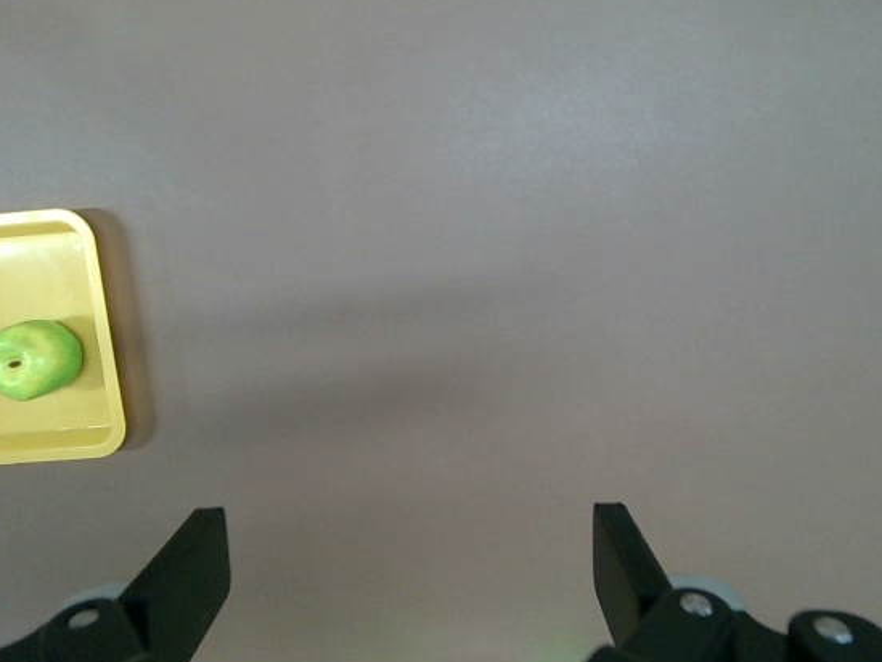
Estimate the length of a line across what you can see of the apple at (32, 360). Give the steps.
Physical span ≈ 7.4 cm
Edge pixels: (20, 324), (44, 395)
Apparent span = √((44 − 20)² + (395 − 324)²) = 75 px
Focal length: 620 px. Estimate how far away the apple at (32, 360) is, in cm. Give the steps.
Depth = focal length × physical span ÷ apparent span = 620 × 7.4 ÷ 75 = 61.2 cm
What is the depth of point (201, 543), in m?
0.133
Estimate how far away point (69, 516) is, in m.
0.699
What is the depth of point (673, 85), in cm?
59.6
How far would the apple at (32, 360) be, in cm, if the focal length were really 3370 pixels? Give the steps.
Depth = focal length × physical span ÷ apparent span = 3370 × 7.4 ÷ 75 = 332.5 cm
